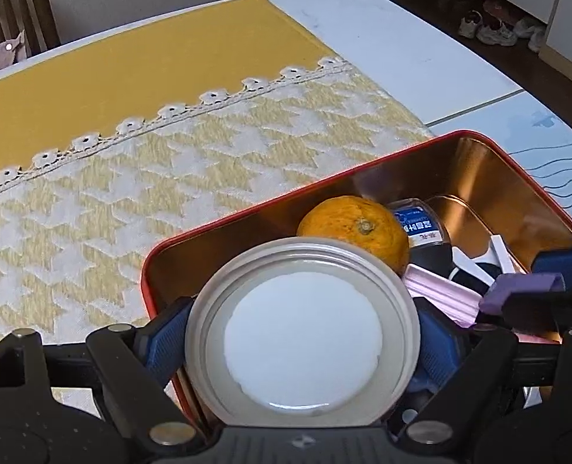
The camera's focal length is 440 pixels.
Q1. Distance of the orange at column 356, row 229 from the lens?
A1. The camera is 181mm from the orange at column 356, row 229.

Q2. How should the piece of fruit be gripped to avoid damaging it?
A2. Gently, without squeezing

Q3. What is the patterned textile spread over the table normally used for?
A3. Covering and protecting the table

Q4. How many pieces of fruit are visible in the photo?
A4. There is one piece of fruit visible.

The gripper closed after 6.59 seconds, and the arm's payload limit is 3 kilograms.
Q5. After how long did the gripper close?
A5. The gripper closed after 6.59 seconds.

